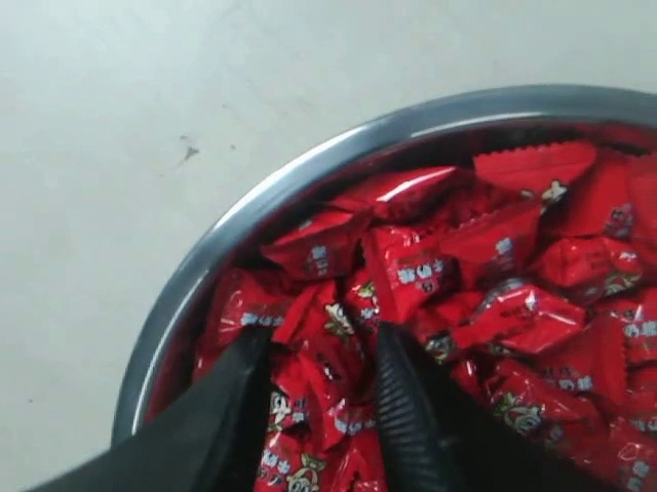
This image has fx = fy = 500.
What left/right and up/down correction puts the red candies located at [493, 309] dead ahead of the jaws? Right by 4.8cm, up by 0.0cm
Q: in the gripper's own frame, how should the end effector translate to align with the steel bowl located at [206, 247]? Left by 3.1cm, up by 1.9cm
